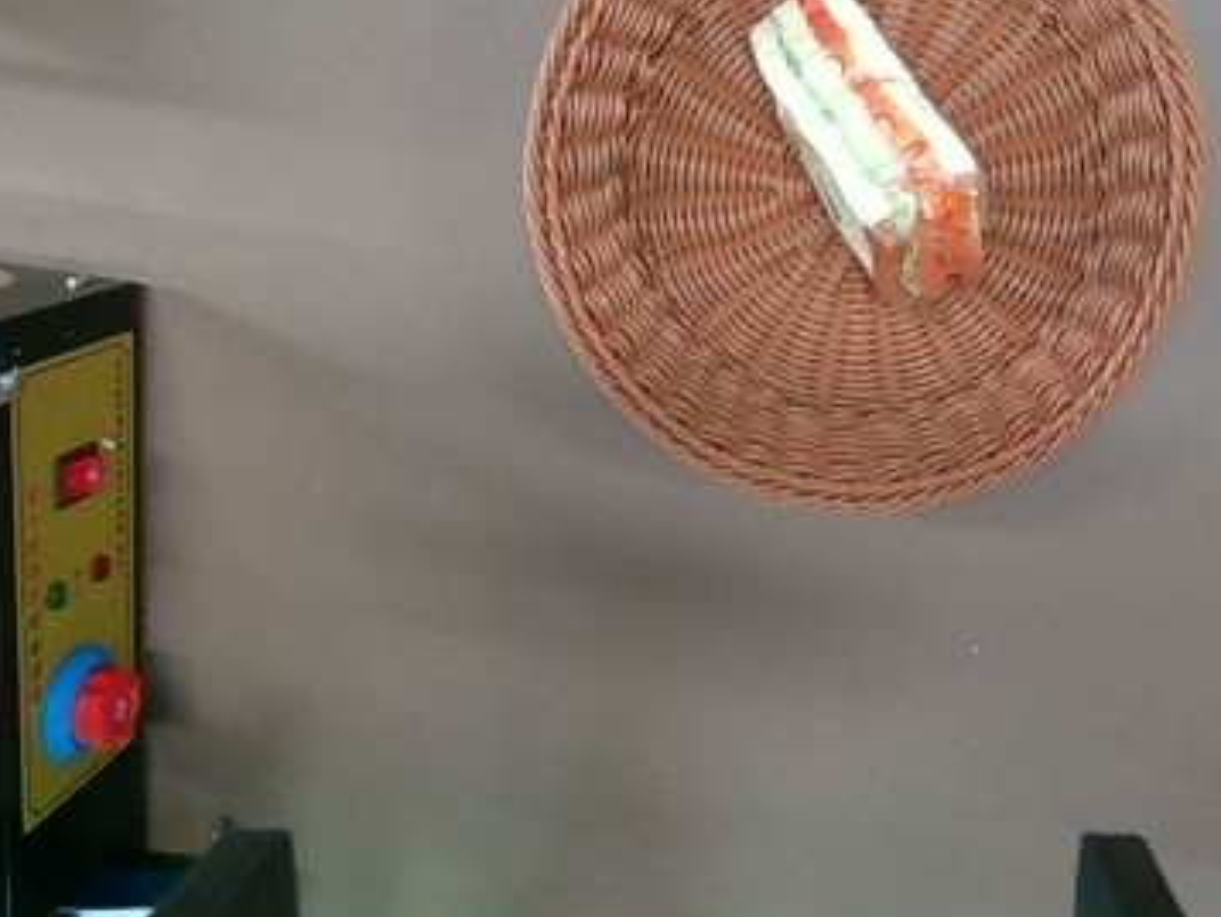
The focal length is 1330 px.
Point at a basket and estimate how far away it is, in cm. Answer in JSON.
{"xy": [685, 275], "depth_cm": 63.1}
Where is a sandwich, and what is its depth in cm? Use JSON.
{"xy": [867, 135], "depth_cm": 51.6}
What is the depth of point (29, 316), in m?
0.580
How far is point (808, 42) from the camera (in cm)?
56.3
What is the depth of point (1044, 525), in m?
0.664
